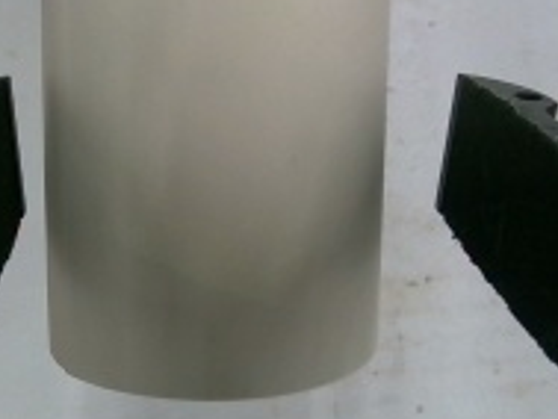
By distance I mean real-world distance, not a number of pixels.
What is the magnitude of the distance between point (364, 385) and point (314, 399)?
20mm

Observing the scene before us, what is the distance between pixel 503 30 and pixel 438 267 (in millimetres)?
108

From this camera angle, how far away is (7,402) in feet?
0.688

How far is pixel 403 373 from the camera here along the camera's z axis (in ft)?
0.839

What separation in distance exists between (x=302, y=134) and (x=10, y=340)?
6.80 inches

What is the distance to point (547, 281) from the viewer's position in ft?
0.266

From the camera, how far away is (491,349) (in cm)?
26.9

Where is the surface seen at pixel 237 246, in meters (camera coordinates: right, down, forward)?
(-0.006, 0.005, 0.089)

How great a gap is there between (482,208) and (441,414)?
0.611ft

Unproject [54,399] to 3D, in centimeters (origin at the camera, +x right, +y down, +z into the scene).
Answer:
(-7.6, 6.5, 21.5)

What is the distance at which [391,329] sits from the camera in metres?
0.257

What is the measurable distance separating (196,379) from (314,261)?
0.024 metres

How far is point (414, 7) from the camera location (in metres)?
0.277

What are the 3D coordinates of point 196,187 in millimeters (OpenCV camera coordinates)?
(-11, -3, 87)

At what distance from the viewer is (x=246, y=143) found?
76 mm

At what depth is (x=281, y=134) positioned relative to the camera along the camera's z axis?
76 mm

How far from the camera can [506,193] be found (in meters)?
0.086

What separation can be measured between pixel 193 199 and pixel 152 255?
0.034 ft
